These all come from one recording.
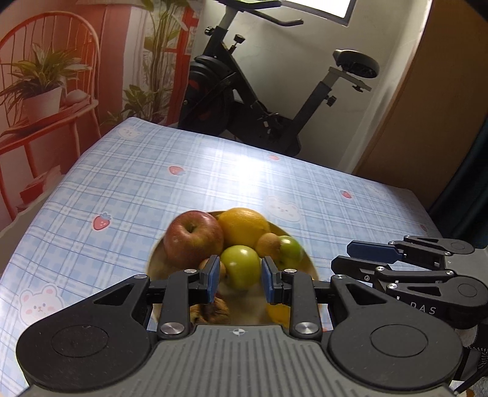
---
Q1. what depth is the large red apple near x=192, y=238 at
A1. 8.0 in

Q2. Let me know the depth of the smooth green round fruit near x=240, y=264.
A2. 8.3 in

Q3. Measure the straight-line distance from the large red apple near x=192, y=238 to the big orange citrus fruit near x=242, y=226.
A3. 2.3 in

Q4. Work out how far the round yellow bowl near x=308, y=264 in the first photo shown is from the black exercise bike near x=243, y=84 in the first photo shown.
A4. 36.9 in

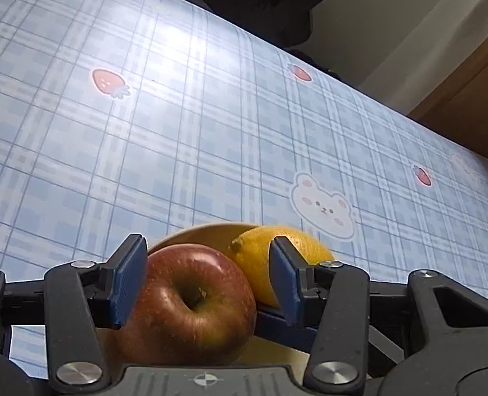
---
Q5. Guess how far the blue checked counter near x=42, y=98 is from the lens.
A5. 9.3 in

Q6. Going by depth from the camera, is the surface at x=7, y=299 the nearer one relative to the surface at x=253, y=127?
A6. Yes

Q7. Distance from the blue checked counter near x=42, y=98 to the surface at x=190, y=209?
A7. 4.5 in

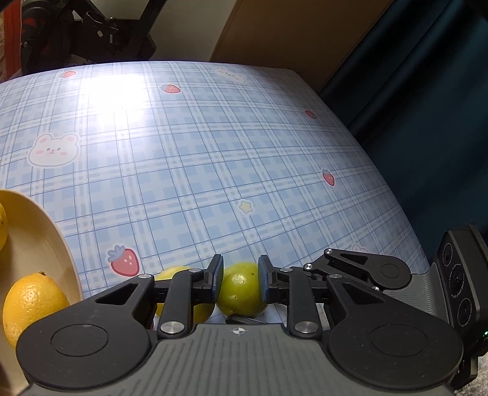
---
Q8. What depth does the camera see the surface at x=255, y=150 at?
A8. 10.9 in

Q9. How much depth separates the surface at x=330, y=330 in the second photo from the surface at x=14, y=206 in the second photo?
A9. 4.7 in

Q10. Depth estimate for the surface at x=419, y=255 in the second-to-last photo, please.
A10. 14.2 in

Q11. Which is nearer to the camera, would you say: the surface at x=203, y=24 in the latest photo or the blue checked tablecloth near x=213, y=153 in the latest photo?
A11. The blue checked tablecloth near x=213, y=153 in the latest photo

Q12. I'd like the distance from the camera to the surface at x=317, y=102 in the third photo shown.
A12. 17.6 in

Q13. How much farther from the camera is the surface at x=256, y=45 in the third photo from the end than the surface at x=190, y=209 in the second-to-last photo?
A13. 30.0 in

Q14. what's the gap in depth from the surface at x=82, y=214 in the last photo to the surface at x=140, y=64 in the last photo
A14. 4.9 in

